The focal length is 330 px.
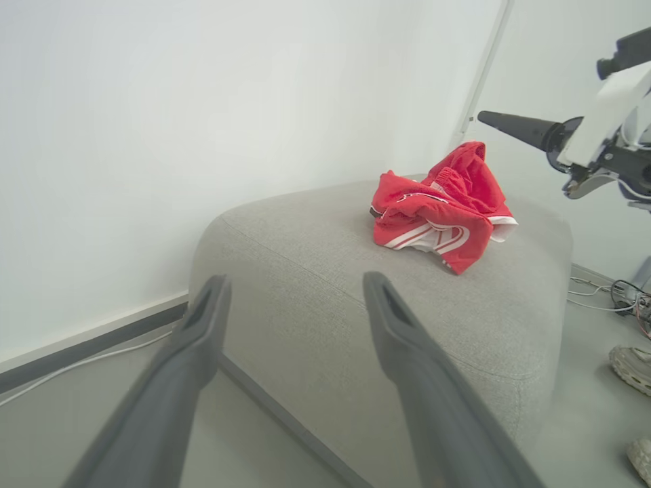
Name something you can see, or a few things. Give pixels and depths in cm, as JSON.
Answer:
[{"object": "clothing", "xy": [441, 206], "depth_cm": 45.2}]

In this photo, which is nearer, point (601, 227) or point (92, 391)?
point (92, 391)

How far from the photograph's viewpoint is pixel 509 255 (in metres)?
0.59

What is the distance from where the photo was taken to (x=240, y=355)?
532 millimetres

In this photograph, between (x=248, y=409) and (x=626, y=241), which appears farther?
(x=626, y=241)

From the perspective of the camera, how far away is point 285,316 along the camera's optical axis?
456 millimetres

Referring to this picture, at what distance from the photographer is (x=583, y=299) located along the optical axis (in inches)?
53.22

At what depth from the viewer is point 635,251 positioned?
134.6 cm

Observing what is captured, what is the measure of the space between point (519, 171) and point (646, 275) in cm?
65.0

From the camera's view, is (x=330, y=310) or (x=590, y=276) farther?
(x=590, y=276)

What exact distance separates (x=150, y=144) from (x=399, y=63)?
2.705ft

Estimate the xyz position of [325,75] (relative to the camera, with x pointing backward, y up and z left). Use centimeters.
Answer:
(-82.6, 41.5, -0.2)

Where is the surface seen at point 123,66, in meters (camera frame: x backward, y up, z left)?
(-0.484, 0.270, 0.304)

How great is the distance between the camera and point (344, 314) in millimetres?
415

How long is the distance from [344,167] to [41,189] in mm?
839

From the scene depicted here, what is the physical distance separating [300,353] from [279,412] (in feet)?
0.45

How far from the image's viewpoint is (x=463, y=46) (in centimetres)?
139.3

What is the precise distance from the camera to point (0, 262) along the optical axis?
0.46m
